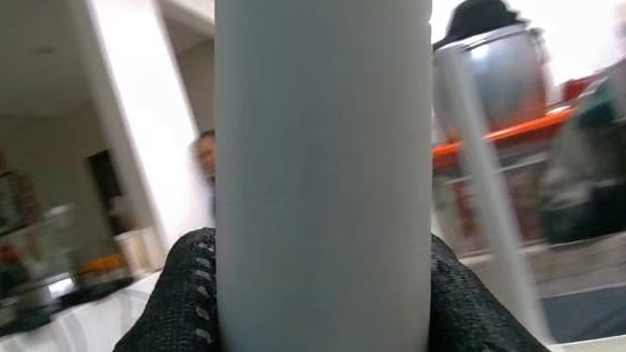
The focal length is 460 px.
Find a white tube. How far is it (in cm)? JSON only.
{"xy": [324, 58], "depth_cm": 5.7}
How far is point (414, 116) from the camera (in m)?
0.06
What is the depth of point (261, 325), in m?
0.06
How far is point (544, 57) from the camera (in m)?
0.96
